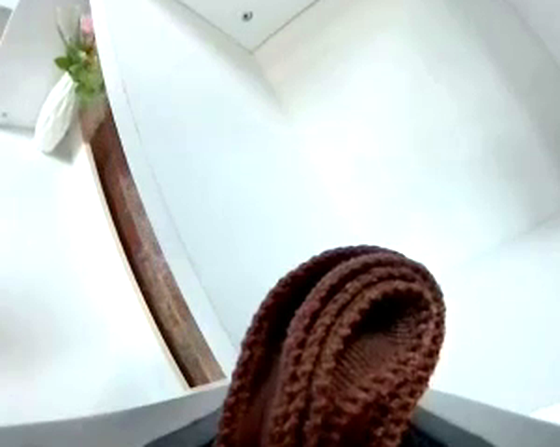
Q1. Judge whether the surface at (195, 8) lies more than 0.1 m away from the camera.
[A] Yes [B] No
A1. A

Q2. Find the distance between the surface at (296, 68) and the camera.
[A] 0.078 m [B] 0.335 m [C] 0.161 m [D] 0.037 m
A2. B

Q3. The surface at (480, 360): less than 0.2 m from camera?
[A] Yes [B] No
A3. A

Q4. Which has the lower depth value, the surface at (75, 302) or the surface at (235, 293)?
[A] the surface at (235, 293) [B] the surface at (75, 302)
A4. A

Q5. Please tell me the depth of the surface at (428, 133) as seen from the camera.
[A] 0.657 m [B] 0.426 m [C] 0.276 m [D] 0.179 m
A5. C

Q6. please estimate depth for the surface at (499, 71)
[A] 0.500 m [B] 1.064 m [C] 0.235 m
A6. C

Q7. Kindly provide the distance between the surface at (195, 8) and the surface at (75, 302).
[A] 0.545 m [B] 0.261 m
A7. A

